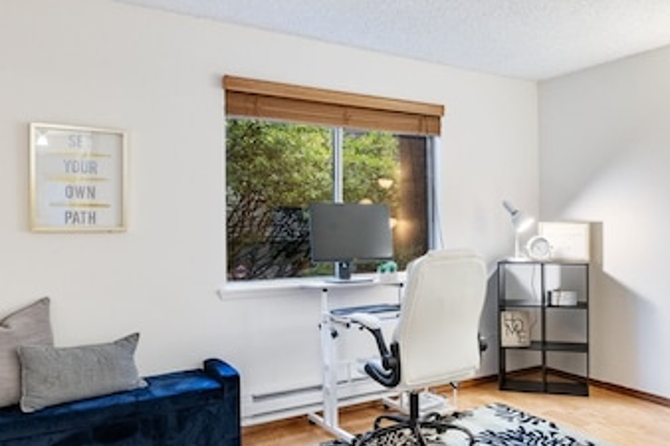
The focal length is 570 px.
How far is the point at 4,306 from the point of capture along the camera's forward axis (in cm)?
309

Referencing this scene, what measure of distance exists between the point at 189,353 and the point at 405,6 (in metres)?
2.35

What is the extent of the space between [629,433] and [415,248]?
1.96m

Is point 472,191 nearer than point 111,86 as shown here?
No

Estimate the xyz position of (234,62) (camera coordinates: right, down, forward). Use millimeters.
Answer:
(-577, -976, 3624)

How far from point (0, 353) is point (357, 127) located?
2386 mm

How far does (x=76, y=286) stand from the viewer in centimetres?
324

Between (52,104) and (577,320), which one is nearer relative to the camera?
(52,104)

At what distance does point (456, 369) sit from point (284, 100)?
2.01m

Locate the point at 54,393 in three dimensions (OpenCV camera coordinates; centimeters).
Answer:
(-124, 78, 281)

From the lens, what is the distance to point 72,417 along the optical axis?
2770 mm

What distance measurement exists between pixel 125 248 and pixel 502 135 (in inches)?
115

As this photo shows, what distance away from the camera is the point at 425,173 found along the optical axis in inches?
174

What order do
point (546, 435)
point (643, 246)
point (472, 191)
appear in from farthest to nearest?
point (472, 191), point (643, 246), point (546, 435)

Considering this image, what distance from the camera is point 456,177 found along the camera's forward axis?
438 centimetres

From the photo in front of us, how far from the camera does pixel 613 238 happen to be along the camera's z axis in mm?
4002

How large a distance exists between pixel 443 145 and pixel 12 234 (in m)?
2.78

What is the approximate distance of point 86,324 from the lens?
324 cm

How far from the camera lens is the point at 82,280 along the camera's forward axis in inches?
128

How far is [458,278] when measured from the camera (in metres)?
2.85

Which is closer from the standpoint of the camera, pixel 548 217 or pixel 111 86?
pixel 111 86

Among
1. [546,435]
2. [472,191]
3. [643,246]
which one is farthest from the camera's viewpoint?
[472,191]

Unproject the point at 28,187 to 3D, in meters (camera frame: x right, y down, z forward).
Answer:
(-1.50, -0.18, 3.15)
